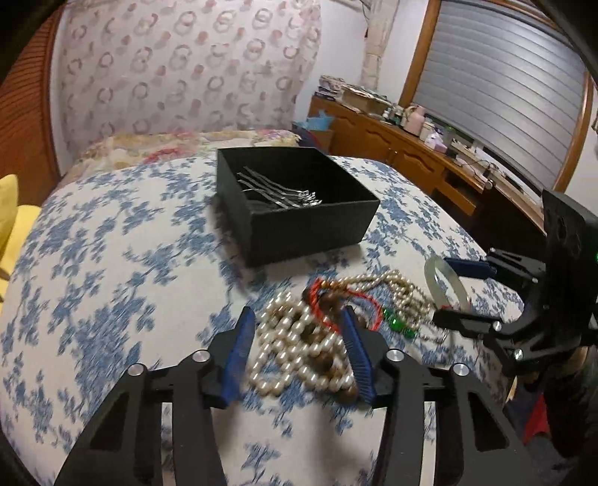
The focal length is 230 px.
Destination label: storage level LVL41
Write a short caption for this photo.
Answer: A gripper reaches for a pile of beaded jewellery beside a black box.
Of the spot at (409, 190) and the spot at (403, 171), is the latter farther from the camera? Return a boolean.
Answer: True
What's the depth to the spot at (389, 79)? A rough figure will do. Tell me briefly.
Answer: Estimated at 1.55 m.
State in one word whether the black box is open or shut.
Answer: Open
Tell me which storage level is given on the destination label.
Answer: The destination label gives storage level LVL41.
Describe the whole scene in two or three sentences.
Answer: A gripper with blue-tipped fingers reaches toward a pile of beaded jewellery on a white cloth with a blue floral pattern. A black box holding some metal items sits behind the pile, and another gripper holding a pale green ring is at the right. In the background are a long wooden cabinet, a window with grey blinds and a pale wall or curtain with a repeating pattern.
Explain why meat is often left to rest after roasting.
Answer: Resting lets the juices settle back through the meat, so less is lost when it is carved.
please estimate depth for the wooden dresser near (411, 150)
A rough figure will do. Tell me briefly.
Answer: Approximately 1.25 m.
